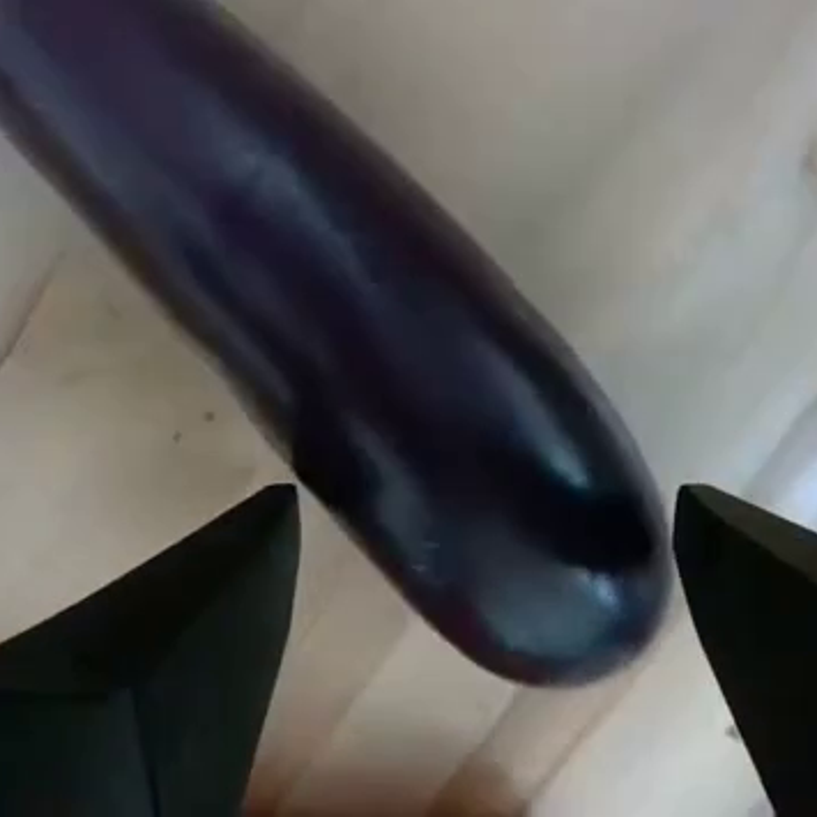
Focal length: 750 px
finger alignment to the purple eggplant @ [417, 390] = 1 inch to the left and 1 inch up
